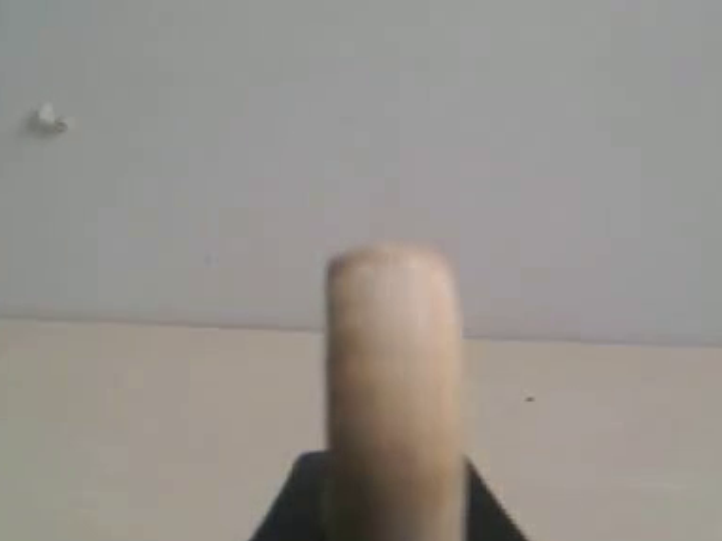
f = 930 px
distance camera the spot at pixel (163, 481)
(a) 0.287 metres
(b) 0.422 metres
(b) 0.422 metres

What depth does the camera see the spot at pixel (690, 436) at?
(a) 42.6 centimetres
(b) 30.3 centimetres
(a) 42.6 centimetres

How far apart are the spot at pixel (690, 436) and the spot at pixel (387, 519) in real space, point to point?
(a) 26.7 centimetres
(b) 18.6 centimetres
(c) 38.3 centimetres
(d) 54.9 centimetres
(c) 38.3 centimetres

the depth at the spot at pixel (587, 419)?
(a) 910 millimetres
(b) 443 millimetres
(b) 443 millimetres

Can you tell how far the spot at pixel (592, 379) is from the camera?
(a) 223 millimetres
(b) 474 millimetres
(b) 474 millimetres

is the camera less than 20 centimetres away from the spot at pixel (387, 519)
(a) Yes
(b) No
(a) Yes

